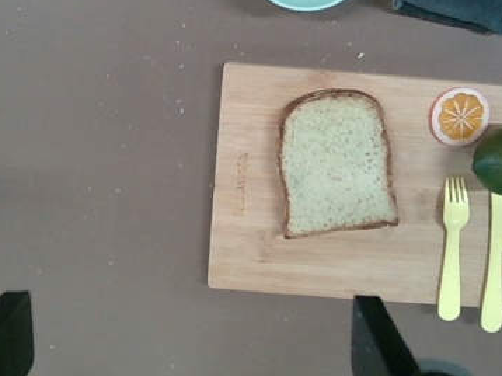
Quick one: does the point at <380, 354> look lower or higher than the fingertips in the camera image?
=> Lower.
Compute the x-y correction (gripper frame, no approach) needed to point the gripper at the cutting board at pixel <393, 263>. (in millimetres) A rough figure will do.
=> Right 181 millimeters, then down 145 millimeters.
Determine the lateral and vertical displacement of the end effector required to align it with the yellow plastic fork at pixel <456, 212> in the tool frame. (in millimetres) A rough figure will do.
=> Right 236 millimeters, then down 85 millimeters.
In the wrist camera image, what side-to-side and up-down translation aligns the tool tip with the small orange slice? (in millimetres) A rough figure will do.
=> Right 233 millimeters, then up 10 millimeters.
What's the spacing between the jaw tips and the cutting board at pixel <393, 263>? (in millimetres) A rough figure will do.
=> Roughly 449 millimeters.
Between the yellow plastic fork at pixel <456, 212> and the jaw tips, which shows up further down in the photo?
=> The jaw tips.
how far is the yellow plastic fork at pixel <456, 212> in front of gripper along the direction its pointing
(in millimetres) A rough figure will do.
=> Roughly 365 millimeters.
